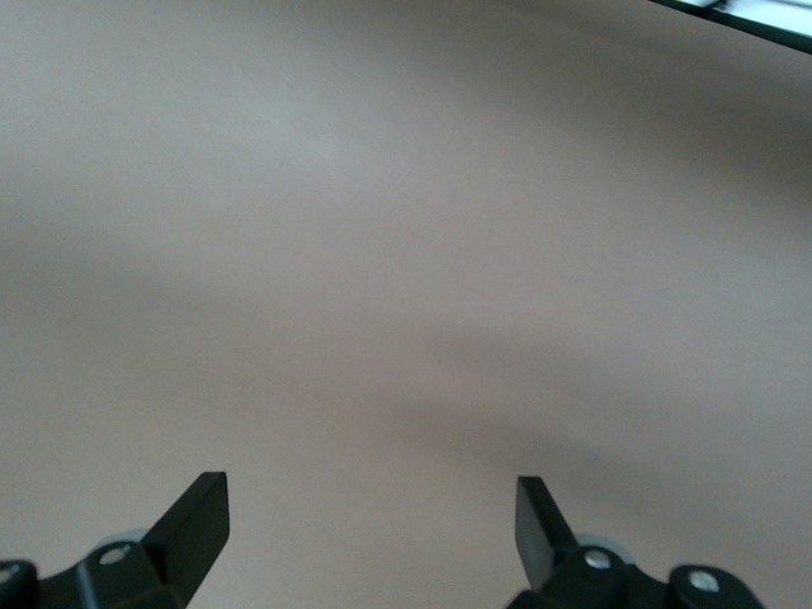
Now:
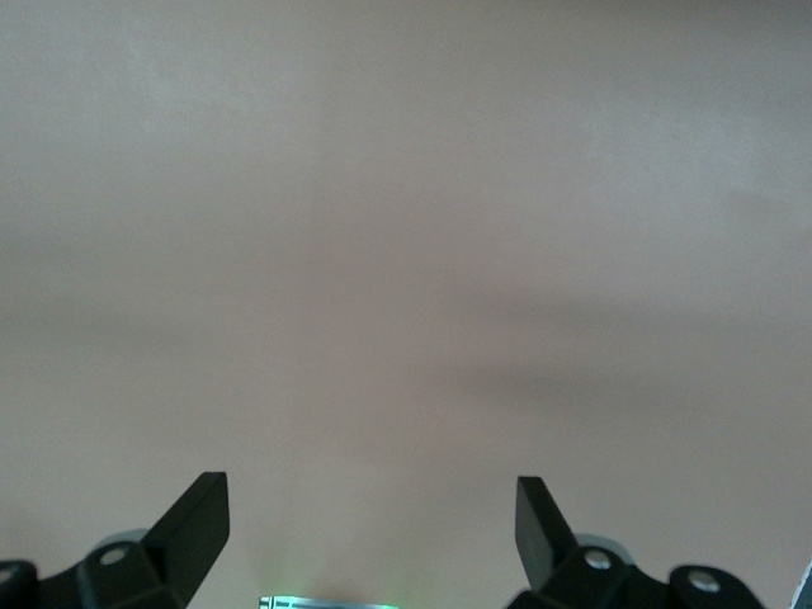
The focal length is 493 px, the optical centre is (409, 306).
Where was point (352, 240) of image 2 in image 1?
[605, 467]
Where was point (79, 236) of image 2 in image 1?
[312, 400]
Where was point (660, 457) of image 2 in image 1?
out of view
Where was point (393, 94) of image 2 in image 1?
[695, 328]
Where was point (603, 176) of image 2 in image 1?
out of view
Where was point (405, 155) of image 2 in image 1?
[690, 392]
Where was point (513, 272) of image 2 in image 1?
[783, 542]
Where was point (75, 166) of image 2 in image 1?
[331, 331]
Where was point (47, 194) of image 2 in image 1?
[293, 352]
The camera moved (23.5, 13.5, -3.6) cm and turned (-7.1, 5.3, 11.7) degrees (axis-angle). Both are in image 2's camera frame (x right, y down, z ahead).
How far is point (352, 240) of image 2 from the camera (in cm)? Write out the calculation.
Same point in image 1: (605, 467)
Lens distortion: small
Corrected for the turn = (605, 467) rotated by (7.1, -5.3, -11.7) degrees = (570, 362)
Parallax in x = 570 - 352 = 218 px
Pixels from centre = 570 - 409 = 161 px
Depth = (focal length * move right - pixels from centre * move ahead) / parallax = (493 * 23.5 - 161 * (-3.6)) / 218 = (11585.5 - (-579.6)) / 218 = 12165.1 / 218 = 55.8 cm
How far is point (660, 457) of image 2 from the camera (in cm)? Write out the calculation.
Same point in image 1: out of view, so can't triangulate
Depth ≈ 64.5 cm
